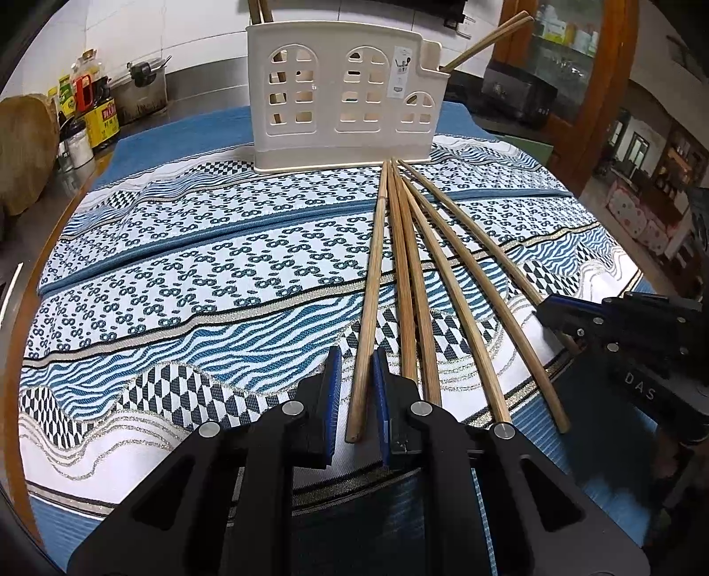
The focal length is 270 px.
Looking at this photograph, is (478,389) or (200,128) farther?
(200,128)

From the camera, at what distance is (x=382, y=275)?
16.6 cm

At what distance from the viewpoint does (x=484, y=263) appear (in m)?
0.18

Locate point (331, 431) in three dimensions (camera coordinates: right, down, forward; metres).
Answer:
(-0.008, 0.042, 0.072)

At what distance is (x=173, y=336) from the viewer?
0.12 m

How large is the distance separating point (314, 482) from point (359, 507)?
0.071 ft

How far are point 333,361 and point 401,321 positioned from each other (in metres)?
0.05

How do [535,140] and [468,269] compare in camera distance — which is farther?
[535,140]

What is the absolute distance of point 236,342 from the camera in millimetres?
128

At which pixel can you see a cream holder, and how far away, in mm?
[341, 95], 191 mm

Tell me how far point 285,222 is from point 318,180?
0.06 metres

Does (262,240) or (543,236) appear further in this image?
(543,236)

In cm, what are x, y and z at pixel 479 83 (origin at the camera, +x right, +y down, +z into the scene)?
(62.9, -104.6, 101.6)

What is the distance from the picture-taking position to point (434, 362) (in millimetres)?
126

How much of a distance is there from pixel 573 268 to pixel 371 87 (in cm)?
24.4

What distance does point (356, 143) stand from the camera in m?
0.23

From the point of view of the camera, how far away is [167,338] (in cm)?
12.3

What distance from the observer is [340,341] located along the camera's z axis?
5.32 inches
